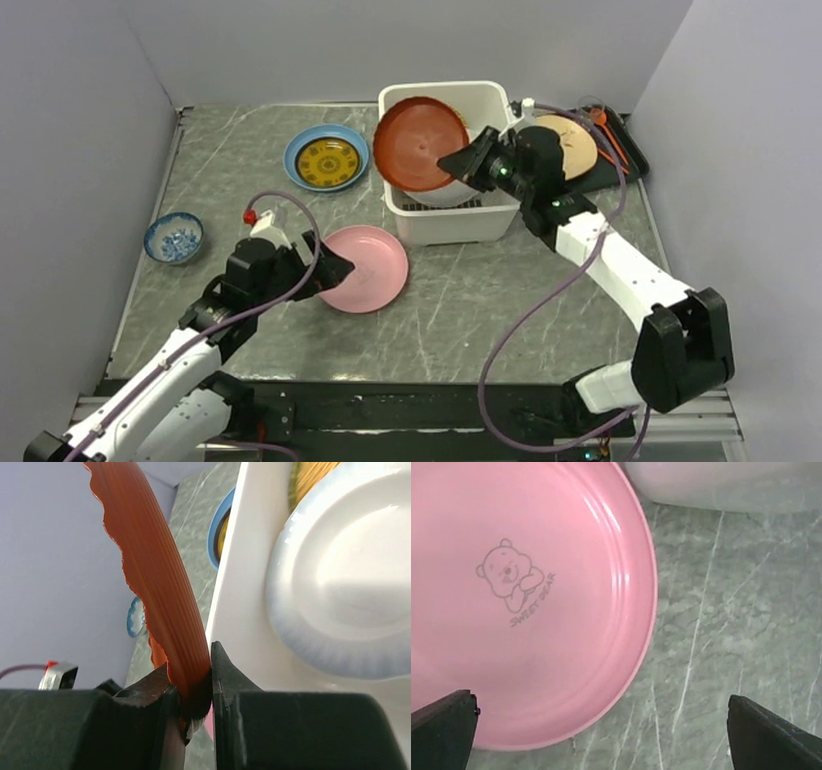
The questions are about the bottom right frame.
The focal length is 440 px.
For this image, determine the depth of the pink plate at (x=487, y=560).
0.258 metres
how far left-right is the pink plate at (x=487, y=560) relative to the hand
left 0.073 metres
